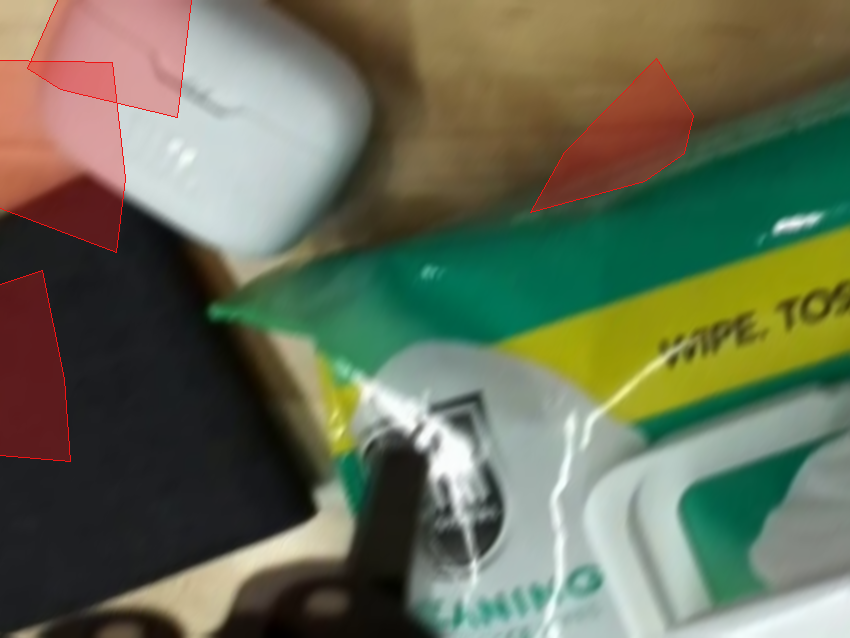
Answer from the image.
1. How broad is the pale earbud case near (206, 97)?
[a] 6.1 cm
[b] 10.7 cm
a
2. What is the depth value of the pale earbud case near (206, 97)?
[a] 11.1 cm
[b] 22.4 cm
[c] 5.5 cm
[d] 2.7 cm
b
